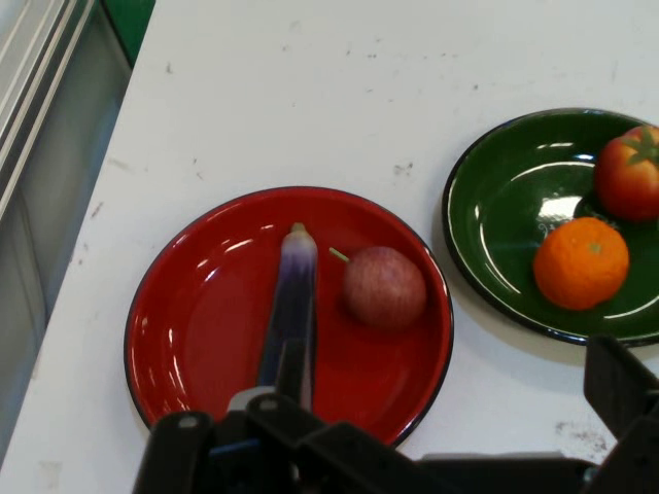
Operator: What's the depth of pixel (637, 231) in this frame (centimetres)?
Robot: Roughly 51.2 centimetres from the viewpoint.
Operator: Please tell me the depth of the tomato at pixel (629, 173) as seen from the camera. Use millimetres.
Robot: Close to 477 millimetres.
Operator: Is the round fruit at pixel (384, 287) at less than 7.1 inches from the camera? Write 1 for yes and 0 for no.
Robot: 0
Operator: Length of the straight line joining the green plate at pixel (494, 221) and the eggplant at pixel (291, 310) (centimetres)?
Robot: Around 19.3 centimetres.
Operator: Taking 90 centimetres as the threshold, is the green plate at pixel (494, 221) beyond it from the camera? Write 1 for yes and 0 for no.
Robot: 0
